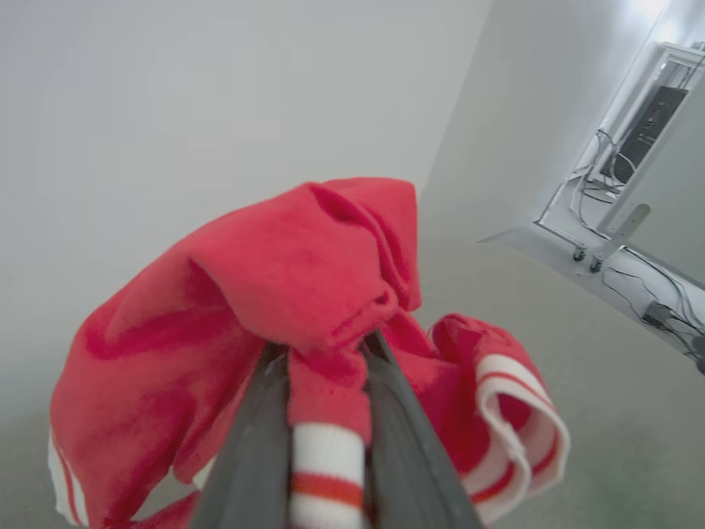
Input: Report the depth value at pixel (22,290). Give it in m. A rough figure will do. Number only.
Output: 0.32
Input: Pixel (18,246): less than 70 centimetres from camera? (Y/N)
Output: Y
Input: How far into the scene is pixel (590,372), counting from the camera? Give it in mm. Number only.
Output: 438
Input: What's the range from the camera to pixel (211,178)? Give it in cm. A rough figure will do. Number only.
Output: 37
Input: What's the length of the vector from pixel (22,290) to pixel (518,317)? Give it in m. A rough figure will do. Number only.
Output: 0.57
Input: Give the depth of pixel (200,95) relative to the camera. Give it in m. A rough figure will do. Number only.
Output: 0.32
